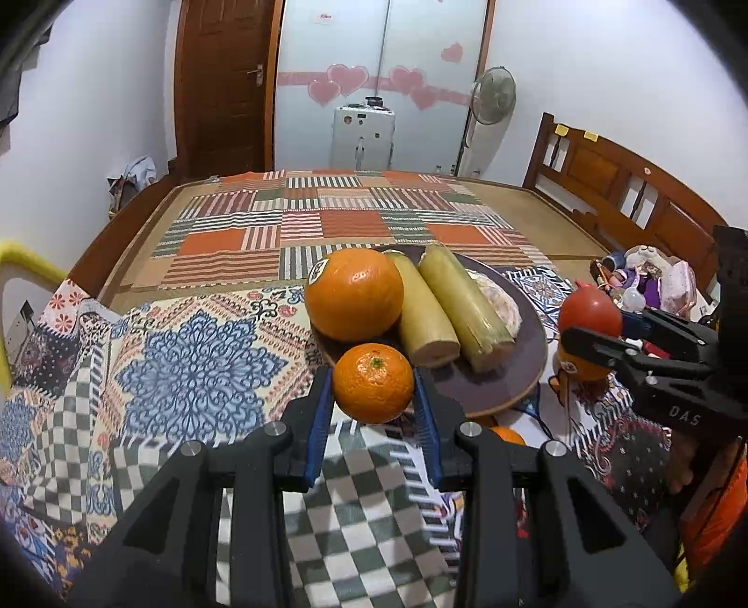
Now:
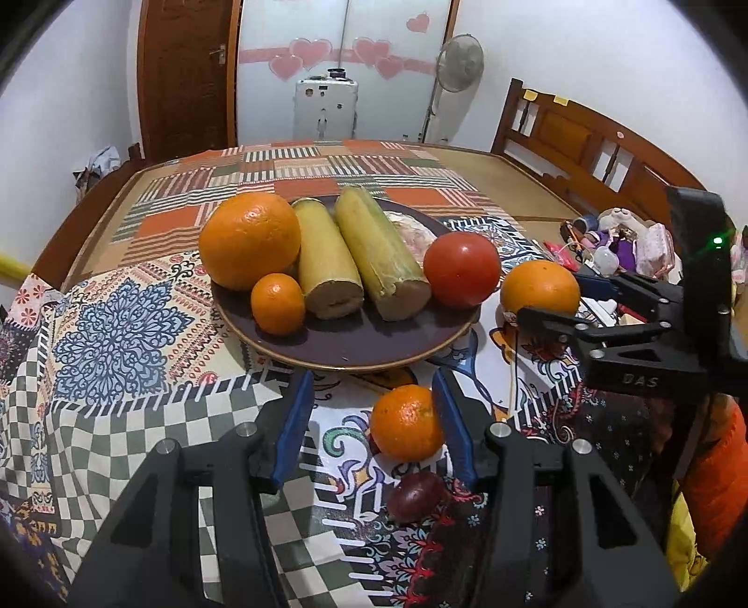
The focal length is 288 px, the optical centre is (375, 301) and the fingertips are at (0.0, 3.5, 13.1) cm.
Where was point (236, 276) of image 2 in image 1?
[350, 330]
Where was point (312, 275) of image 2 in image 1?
[417, 332]
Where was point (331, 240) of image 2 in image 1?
[428, 298]
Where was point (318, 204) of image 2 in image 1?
[404, 258]
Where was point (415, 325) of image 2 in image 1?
[498, 375]
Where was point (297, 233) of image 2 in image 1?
[402, 292]
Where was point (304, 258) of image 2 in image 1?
[406, 314]
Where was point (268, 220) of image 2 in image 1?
[382, 282]
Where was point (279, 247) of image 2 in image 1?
[391, 307]
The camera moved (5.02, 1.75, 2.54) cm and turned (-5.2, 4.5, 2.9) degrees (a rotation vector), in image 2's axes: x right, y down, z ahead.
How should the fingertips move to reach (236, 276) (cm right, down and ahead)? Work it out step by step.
Match in image 1: (350, 330)
Lens distortion: too large to triangulate
Depth by eye ~ 14.9 cm
Right of the camera ~ -7.8 cm
Down from the camera ~ -1.4 cm
Offset = (right, down, depth) - fingertips = (-7.8, -1.4, 14.9) - (0.0, 3.5, 13.1) = (-7.8, -4.9, 1.8) cm
Would the fingertips close on that exact spot? no
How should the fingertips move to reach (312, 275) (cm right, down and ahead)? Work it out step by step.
Match in image 1: (417, 332)
Lens distortion: small
With the camera's turn undone = (417, 332) rotated by (5.2, -4.5, -2.9) degrees = (395, 304)
Parallax in x = 395 - 312 = 83 px
Pixels from centre = 395 - 375 = 20 px
Depth = (focal length * move right - pixels from centre * move ahead) / parallax = (288 * 5.02 - 20 * 2.54) / 83 = (1445.76 - 50.8) / 83 = 1394.96 / 83 = 16.8 cm
Right of the camera = (x - centre x) * depth / focal length = (312 - 375) * 16.8 / 288 = -3.7 cm
Down from the camera = (y - centre y) * depth / focal length = (275 - 301) * 16.8 / 288 = -1.5 cm
Offset = (right, down, depth) - fingertips = (-3.7, -1.5, 16.8) - (0.0, 3.5, 13.1) = (-3.7, -5.0, 3.7) cm
Would the fingertips close on that exact spot? no
